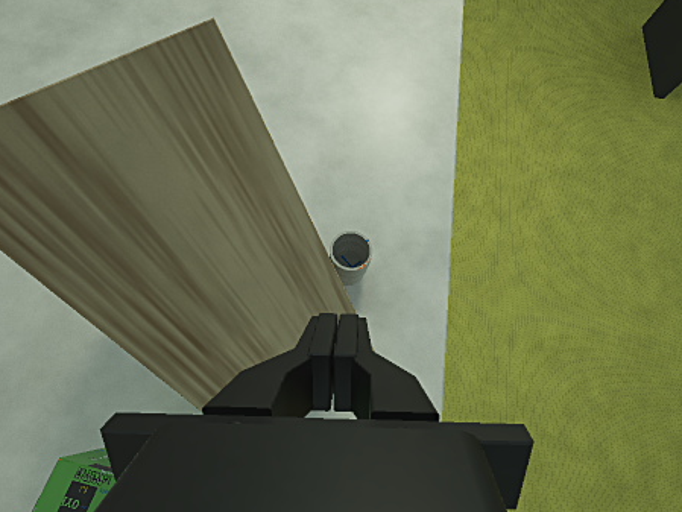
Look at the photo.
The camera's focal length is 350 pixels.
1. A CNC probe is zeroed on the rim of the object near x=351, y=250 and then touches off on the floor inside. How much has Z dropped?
approx. 3.9 centimeters
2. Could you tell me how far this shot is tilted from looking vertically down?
approx. 22°
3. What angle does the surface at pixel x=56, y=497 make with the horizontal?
approx. 0°
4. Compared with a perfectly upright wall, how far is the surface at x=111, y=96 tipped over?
approx. 38°
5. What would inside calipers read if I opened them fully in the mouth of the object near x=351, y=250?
approx. 2.9 centimeters
